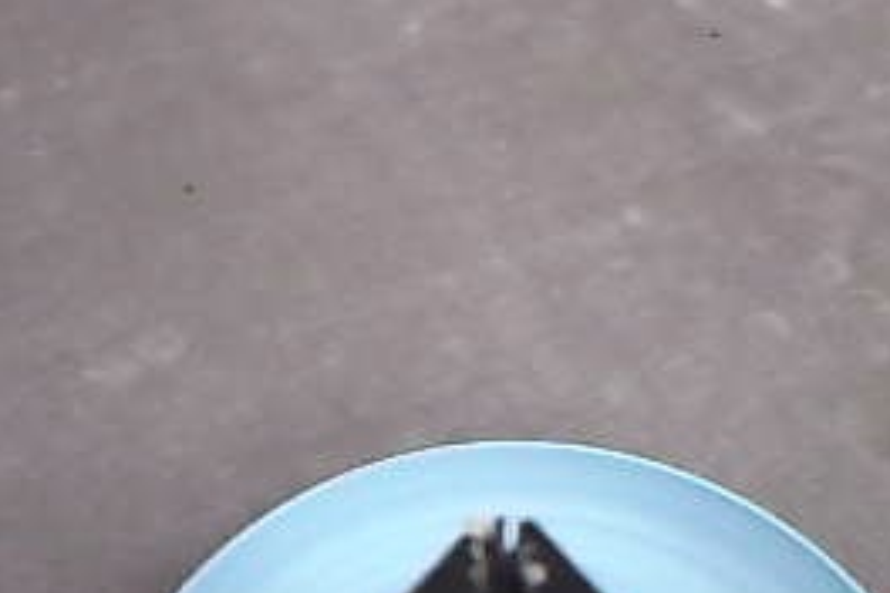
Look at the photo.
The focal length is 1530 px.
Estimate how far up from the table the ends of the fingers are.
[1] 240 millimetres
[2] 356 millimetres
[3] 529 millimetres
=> 1
